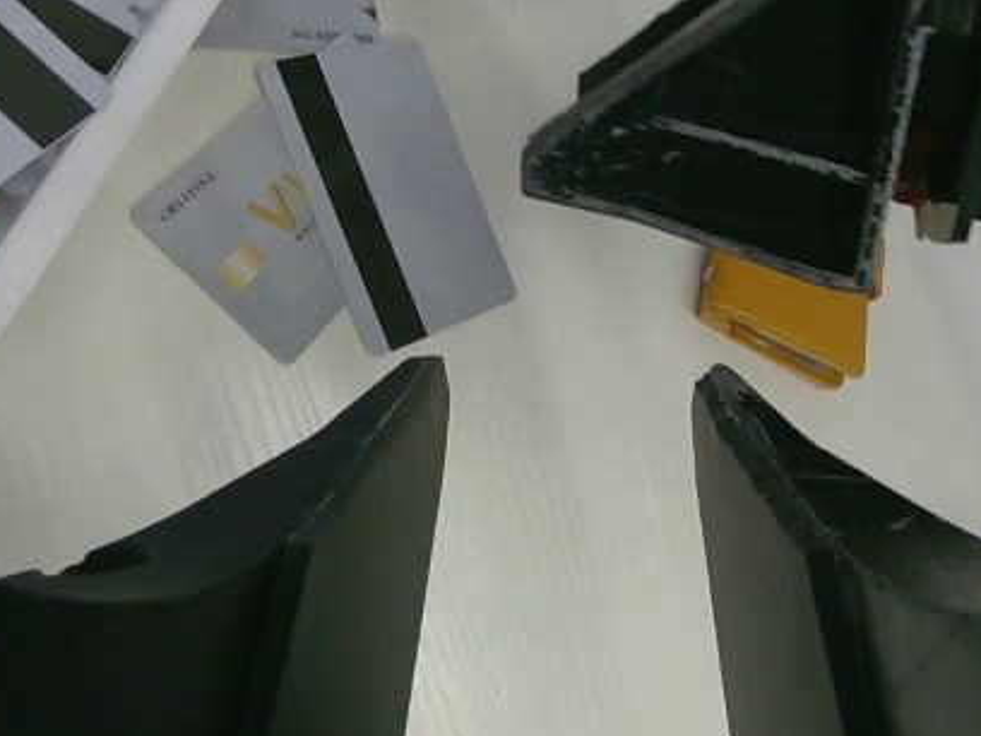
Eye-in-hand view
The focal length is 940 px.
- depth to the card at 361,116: 26.7 cm
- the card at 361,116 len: 8.6 cm
